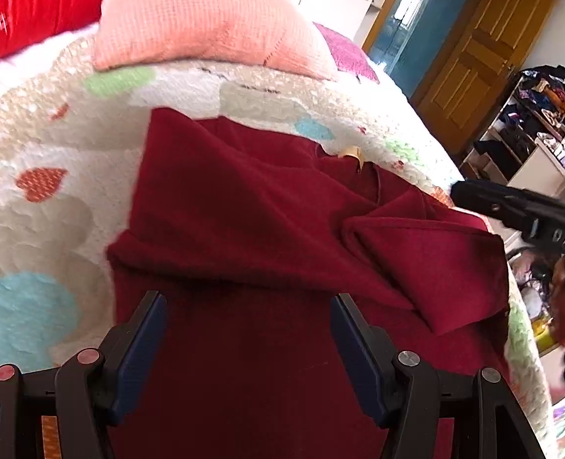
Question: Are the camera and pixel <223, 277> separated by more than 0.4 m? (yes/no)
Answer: No

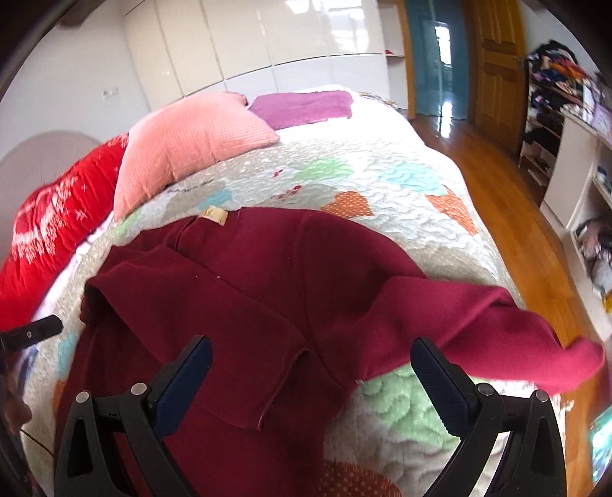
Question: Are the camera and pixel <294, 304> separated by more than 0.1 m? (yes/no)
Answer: Yes

